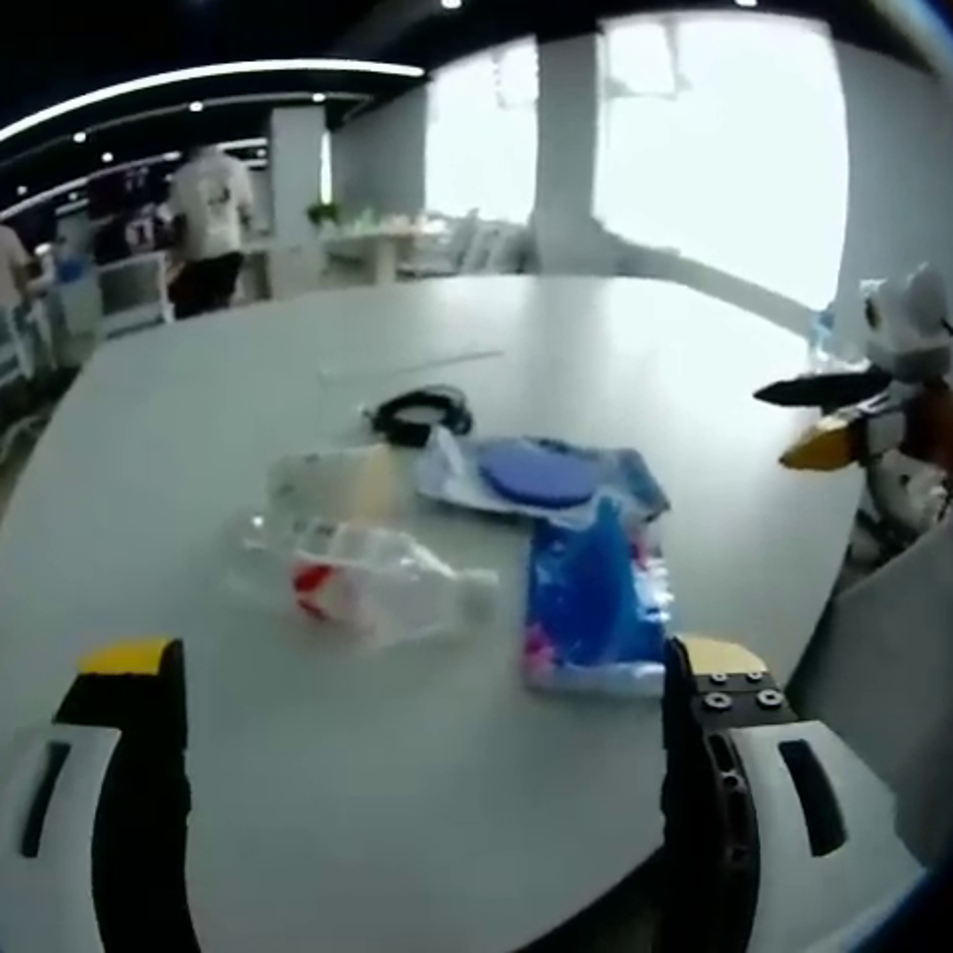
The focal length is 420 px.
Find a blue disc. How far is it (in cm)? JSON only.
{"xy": [533, 475], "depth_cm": 35.7}
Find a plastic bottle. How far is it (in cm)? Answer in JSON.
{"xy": [370, 580], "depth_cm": 22.4}
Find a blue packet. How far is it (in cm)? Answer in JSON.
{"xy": [598, 596], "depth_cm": 22.7}
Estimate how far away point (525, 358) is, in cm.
62.2
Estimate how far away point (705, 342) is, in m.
0.816
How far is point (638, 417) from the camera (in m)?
0.476
